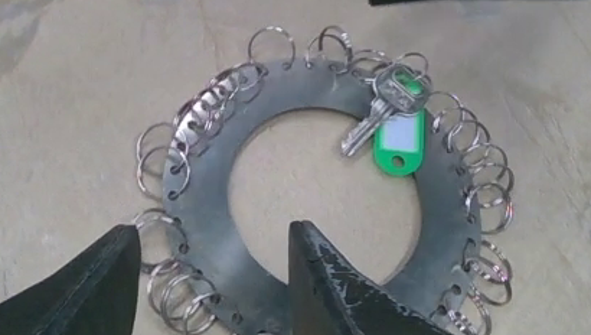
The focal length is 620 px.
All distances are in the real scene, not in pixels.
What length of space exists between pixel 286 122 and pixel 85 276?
18.9cm

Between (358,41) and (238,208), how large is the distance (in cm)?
11.3

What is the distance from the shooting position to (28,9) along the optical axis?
0.28 metres

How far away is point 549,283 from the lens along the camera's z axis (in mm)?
281

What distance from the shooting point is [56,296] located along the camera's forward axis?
0.09 m

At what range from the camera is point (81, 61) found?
273mm

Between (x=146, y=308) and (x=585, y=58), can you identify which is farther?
(x=585, y=58)

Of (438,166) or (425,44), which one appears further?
(425,44)

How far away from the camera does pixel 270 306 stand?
24.3 cm

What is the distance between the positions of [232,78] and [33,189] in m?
0.10

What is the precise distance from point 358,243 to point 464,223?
0.05 meters

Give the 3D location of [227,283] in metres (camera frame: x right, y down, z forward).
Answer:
(-0.027, 0.045, 0.245)

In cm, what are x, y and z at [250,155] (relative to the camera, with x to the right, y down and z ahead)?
(-2.1, -0.6, 27.3)

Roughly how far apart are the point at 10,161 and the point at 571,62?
0.29 m

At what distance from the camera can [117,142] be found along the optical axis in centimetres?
26.0

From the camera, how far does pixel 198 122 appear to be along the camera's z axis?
274 millimetres

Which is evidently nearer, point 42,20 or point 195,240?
point 195,240

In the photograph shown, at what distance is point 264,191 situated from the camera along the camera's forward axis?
26.7cm

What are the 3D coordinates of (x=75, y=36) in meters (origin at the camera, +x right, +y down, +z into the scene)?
(-0.102, -0.061, 0.278)

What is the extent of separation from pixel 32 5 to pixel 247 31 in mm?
103

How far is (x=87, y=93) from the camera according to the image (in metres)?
0.27

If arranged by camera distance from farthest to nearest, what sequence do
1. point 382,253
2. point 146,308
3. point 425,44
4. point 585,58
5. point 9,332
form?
point 585,58 → point 425,44 → point 382,253 → point 146,308 → point 9,332

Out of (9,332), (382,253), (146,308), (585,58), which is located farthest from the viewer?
(585,58)
